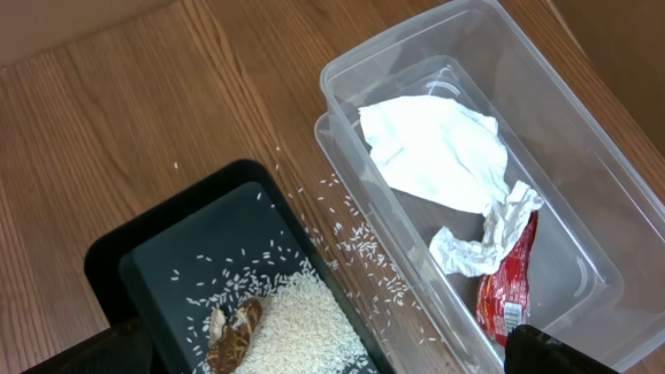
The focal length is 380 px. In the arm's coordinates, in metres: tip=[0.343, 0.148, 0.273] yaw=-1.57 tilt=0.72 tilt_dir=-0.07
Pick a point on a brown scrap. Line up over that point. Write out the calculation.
Brown scrap: pixel (234, 334)
Spot straight below the gripper: (311, 316)
Offset right in the picture ≈ -0.070 m
Offset up in the picture ≈ -0.016 m
Picture right, in the arm's axes = (cos(yaw), sin(yaw)) = (cos(-1.57), sin(-1.57)) = (0.001, -1.000)
Picture up, in the arm's axes = (-sin(yaw), cos(yaw)) = (1.000, 0.001)
Move = offset right × picture right + offset up × picture up = -0.070 × (0.001, -1.000) + (-0.016) × (1.000, 0.001) = (-0.016, 0.070) m
New position = tip + move = (0.343, 0.148) + (-0.016, 0.070) = (0.327, 0.218) m
Distance to move = √((-0.016)² + 0.070²) = 0.072 m
Lined up before moving (within 0.02 m)? 0.072 ≥ 0.02, so no
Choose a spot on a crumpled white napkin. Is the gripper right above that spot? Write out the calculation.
Crumpled white napkin: pixel (433, 150)
Spot straight below the gripper: (311, 316)
Offset right in the picture ≈ 0.123 m
Offset up in the picture ≈ 0.169 m
Picture right, in the arm's axes = (cos(yaw), sin(yaw)) = (cos(-1.57), sin(-1.57)) = (0.001, -1.000)
Picture up, in the arm's axes = (-sin(yaw), cos(yaw)) = (1.000, 0.001)
Move = offset right × picture right + offset up × picture up = 0.123 × (0.001, -1.000) + 0.169 × (1.000, 0.001) = (0.169, -0.123) m
New position = tip + move = (0.343, 0.148) + (0.169, -0.123) = (0.512, 0.025) m
Distance to move = √(0.169² + (-0.123)²) = 0.209 m
Lined up (within 0.02 m)? 0.209 ≥ 0.02, so no
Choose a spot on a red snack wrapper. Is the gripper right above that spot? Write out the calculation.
Red snack wrapper: pixel (507, 282)
Spot straight below the gripper: (311, 316)
Offset right in the picture ≈ 0.189 m
Offset up in the picture ≈ 0.033 m
Picture right, in the arm's axes = (cos(yaw), sin(yaw)) = (cos(-1.57), sin(-1.57)) = (0.001, -1.000)
Picture up, in the arm's axes = (-sin(yaw), cos(yaw)) = (1.000, 0.001)
Move = offset right × picture right + offset up × picture up = 0.189 × (0.001, -1.000) + 0.033 × (1.000, 0.001) = (0.033, -0.189) m
New position = tip + move = (0.343, 0.148) + (0.033, -0.189) = (0.376, -0.041) m
Distance to move = √(0.033² + (-0.189)²) = 0.192 m
Lined up (within 0.02 m)? 0.192 ≥ 0.02, so no
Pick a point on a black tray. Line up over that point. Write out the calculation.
Black tray: pixel (168, 265)
Spot straight below the gripper: (311, 316)
Offset right in the picture ≈ -0.144 m
Offset up in the picture ≈ 0.048 m
Picture right, in the arm's axes = (cos(yaw), sin(yaw)) = (cos(-1.57), sin(-1.57)) = (0.001, -1.000)
Picture up, in the arm's axes = (-sin(yaw), cos(yaw)) = (1.000, 0.001)
Move = offset right × picture right + offset up × picture up = -0.144 × (0.001, -1.000) + 0.048 × (1.000, 0.001) = (0.048, 0.144) m
New position = tip + move = (0.343, 0.148) + (0.048, 0.144) = (0.391, 0.292) m
Distance to move = √(0.048² + 0.144²) = 0.152 m
Lined up before moving (within 0.02 m)? 0.152 ≥ 0.02, so no
